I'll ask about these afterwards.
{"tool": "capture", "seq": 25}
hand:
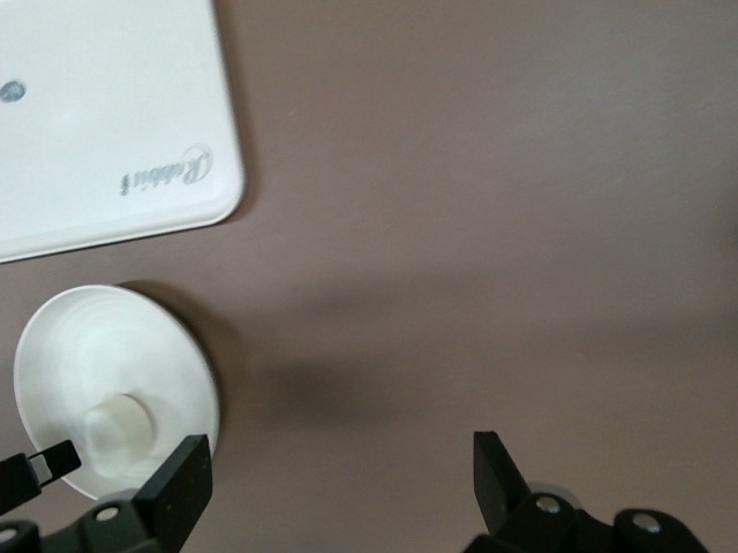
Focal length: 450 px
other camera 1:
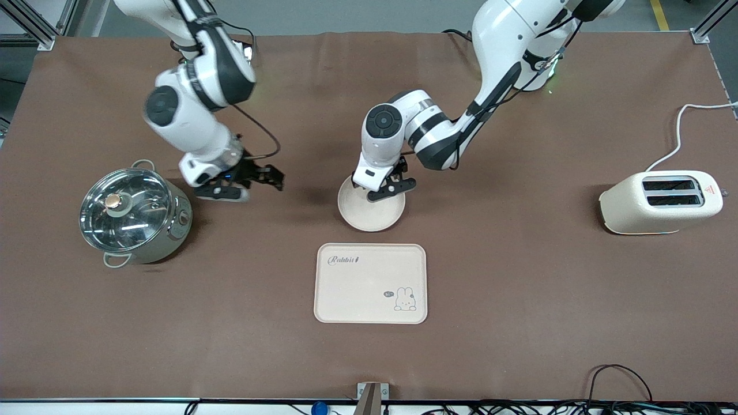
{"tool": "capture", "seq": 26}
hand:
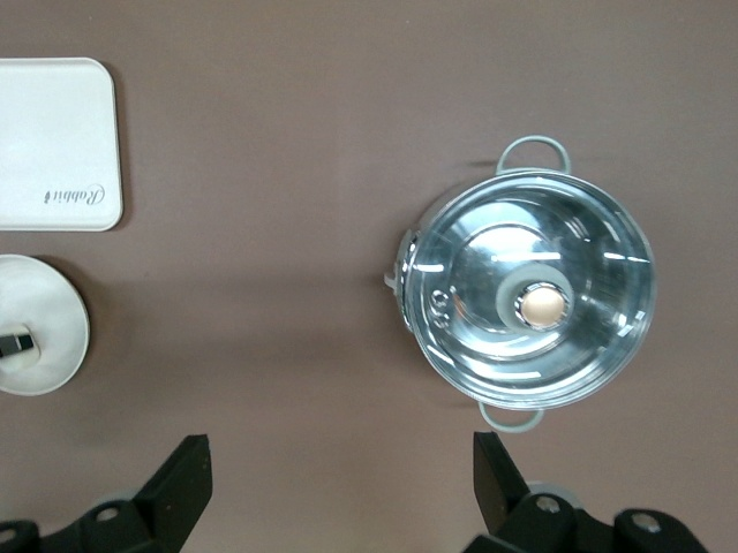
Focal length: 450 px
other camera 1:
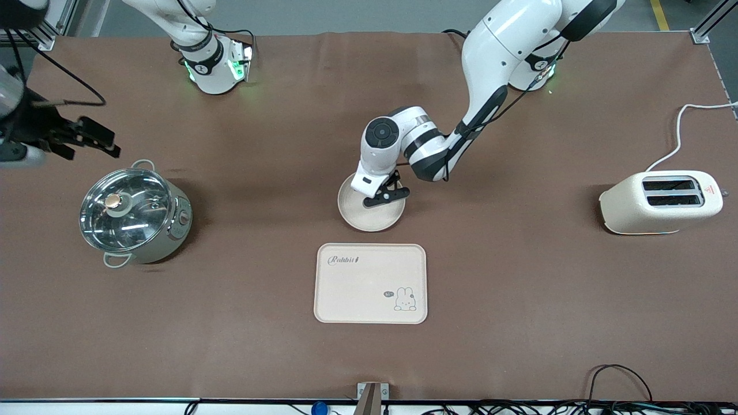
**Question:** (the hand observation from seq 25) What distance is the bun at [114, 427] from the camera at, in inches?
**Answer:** approximately 14.9 inches

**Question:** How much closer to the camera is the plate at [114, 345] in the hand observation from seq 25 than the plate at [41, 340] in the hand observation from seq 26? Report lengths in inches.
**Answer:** 9.8 inches

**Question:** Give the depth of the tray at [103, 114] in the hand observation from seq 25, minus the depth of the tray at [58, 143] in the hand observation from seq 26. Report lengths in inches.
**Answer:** -9.2 inches

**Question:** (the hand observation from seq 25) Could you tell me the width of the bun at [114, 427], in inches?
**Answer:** approximately 2.5 inches

